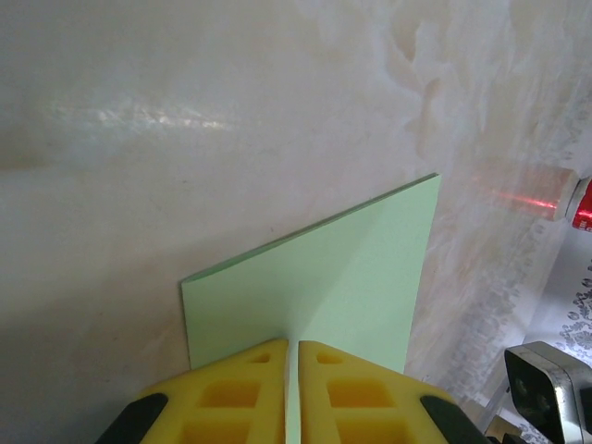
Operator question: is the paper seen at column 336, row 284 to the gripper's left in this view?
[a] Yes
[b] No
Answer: b
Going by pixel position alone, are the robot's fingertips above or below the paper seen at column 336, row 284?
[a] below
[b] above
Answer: a
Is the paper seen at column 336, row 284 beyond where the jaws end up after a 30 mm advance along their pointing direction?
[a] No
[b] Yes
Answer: a
